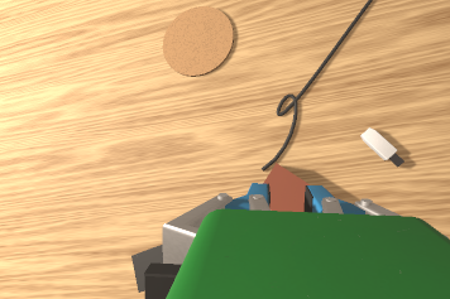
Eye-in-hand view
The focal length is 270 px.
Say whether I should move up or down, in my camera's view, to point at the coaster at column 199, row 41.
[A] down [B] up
[B]
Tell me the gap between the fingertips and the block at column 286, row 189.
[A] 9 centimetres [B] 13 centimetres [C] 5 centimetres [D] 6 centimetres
[B]
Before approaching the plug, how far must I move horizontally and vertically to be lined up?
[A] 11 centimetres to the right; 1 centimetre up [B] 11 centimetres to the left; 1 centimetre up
[A]
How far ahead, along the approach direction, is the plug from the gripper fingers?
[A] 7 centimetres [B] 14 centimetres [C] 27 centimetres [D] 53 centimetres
[B]
